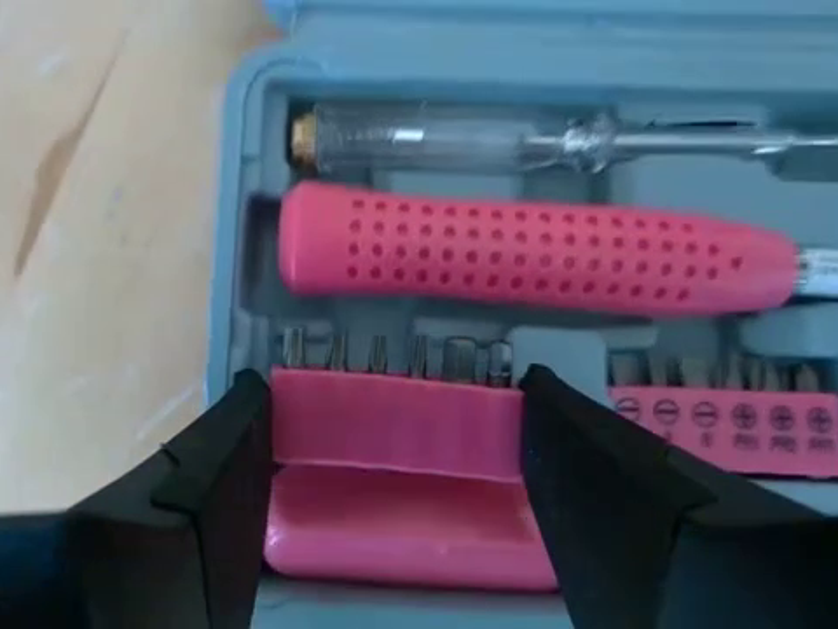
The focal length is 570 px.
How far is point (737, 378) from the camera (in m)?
0.124
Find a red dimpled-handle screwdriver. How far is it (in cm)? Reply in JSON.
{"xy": [538, 248], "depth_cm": 12.0}
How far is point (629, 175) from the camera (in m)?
0.128
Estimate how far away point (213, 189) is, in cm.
15.4
